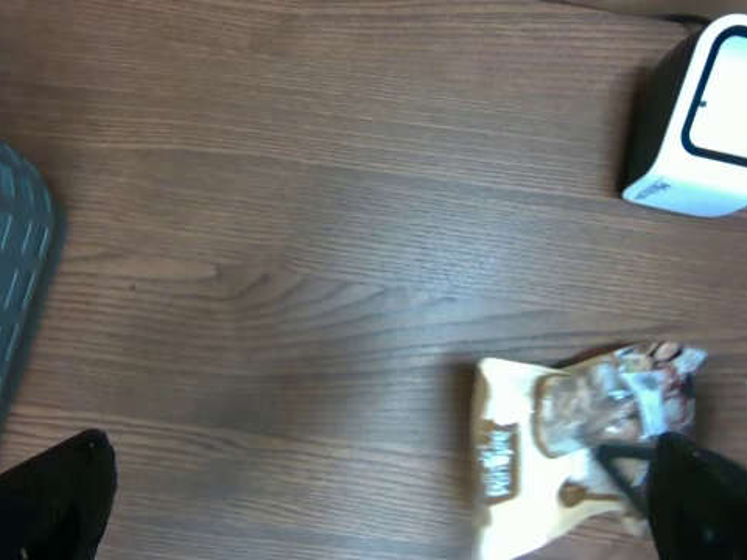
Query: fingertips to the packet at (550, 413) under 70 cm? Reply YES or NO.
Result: YES
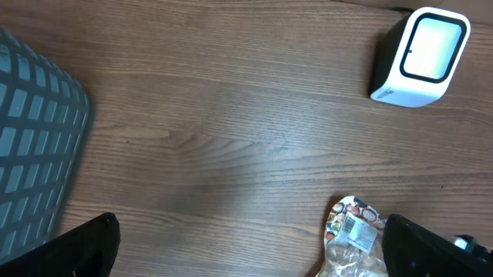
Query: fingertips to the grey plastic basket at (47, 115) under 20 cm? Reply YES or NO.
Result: NO
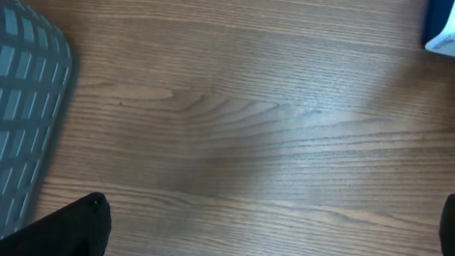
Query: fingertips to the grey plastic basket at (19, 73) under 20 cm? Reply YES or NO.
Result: NO
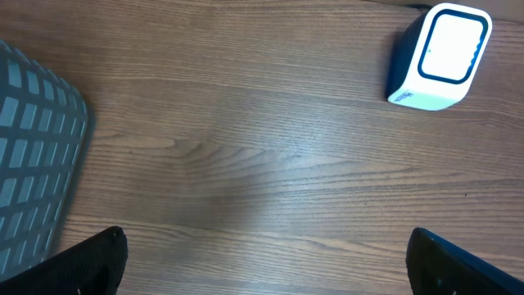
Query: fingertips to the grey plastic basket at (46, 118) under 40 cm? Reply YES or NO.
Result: YES
